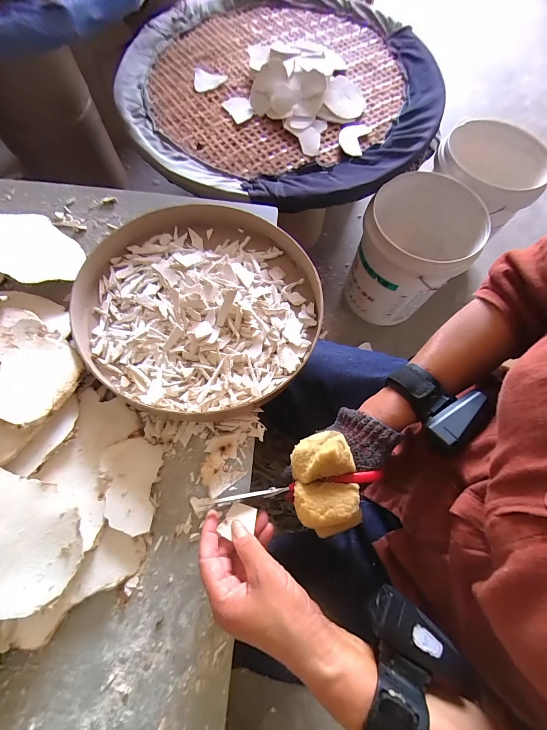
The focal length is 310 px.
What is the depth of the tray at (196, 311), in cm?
40.7
